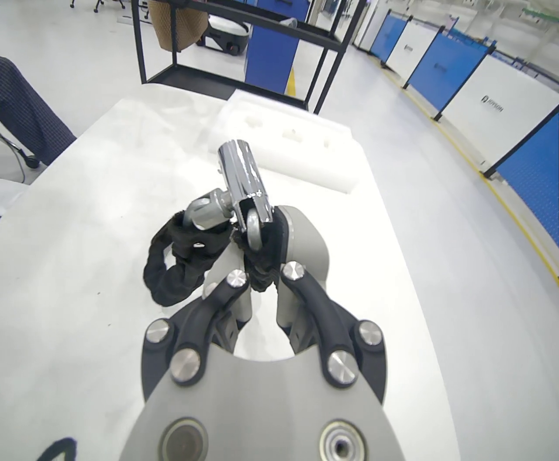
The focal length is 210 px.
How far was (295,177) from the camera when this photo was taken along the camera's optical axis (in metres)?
0.417

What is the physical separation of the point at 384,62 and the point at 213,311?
588.7cm

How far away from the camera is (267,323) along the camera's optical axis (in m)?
0.246

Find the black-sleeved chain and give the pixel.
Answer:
(169, 270)

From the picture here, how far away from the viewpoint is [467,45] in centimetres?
252.9

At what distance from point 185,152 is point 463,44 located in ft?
14.532

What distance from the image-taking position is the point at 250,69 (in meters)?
1.650

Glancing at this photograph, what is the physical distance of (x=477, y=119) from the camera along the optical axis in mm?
2488

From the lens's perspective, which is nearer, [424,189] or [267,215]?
[267,215]

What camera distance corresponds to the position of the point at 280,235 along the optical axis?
0.323 ft

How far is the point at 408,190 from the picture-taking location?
66.55 inches

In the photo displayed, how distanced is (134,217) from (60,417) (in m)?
0.218

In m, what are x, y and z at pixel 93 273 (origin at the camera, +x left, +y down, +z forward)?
(0.200, 0.057, 0.233)

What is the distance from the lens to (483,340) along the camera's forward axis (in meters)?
1.014

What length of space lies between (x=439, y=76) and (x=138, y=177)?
450.5cm

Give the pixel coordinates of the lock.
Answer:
(241, 173)

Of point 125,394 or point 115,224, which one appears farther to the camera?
point 115,224

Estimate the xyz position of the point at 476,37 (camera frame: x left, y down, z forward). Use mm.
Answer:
(-3043, -2710, 2554)
